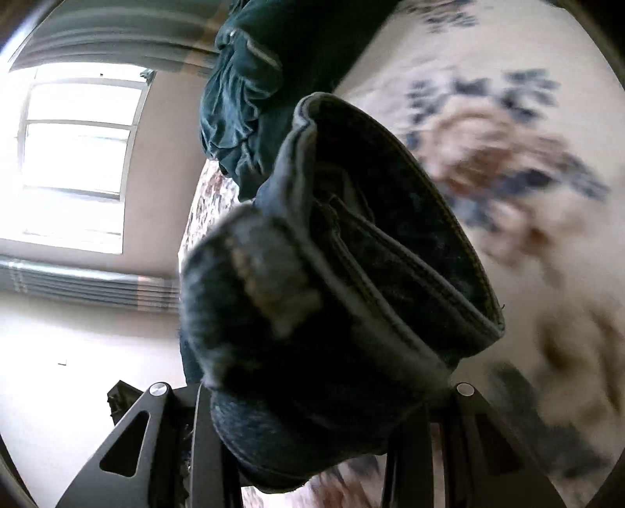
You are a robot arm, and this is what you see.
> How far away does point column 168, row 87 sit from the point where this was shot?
84.5 centimetres
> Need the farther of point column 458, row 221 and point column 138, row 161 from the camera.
point column 138, row 161
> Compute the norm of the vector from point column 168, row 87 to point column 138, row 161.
48.2 centimetres
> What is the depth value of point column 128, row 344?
160.7 centimetres
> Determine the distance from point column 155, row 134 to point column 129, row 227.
70.1 centimetres
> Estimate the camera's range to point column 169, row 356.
178.4 centimetres
